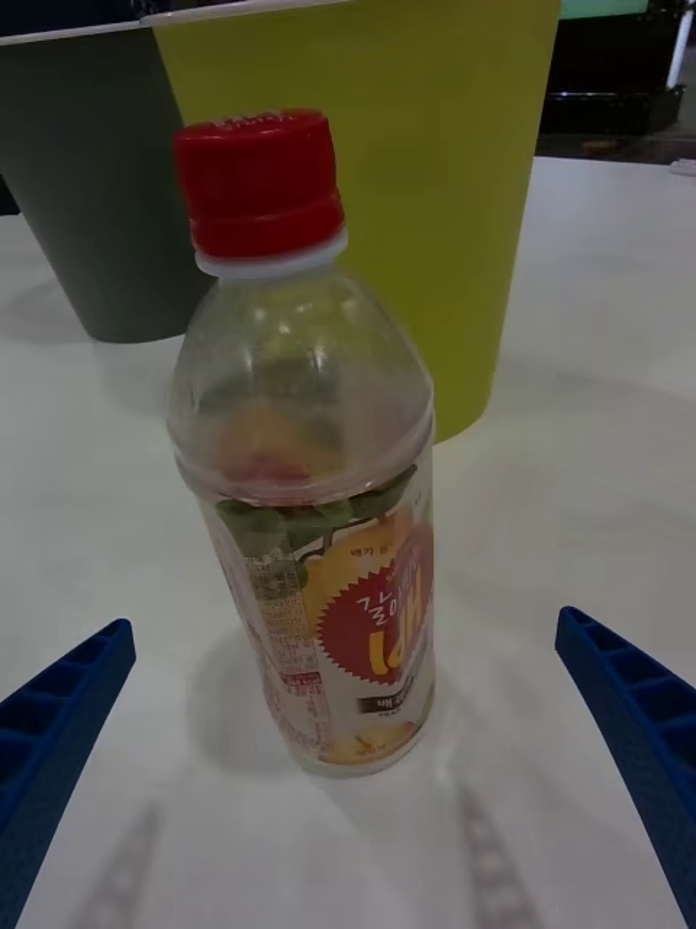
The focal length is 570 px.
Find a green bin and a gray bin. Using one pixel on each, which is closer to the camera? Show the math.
Green bin: pixel (422, 189), depth ≈ 25.2 cm
Gray bin: pixel (100, 189), depth ≈ 42.7 cm
Comparison: 25.2 < 42.7
Closer to the camera: green bin
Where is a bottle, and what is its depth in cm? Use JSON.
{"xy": [311, 510], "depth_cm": 12.5}
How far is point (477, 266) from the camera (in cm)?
29.2
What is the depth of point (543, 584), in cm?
27.2
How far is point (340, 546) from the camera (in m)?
0.134
